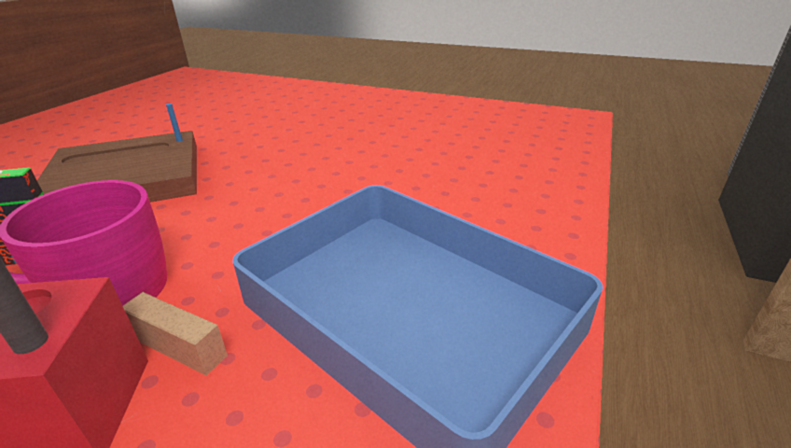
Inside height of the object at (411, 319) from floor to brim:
3.4 centimetres
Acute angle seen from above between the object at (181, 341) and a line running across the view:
27°
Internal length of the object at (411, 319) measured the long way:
20.5 centimetres
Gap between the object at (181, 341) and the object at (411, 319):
3.4 centimetres
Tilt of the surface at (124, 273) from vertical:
4°
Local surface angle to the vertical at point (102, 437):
0°
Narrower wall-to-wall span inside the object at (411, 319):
14.5 centimetres
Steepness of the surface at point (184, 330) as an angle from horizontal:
0°
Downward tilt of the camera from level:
33°
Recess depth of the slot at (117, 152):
0.3 centimetres
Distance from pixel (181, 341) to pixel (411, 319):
14.6 centimetres
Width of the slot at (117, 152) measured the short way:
2.6 centimetres
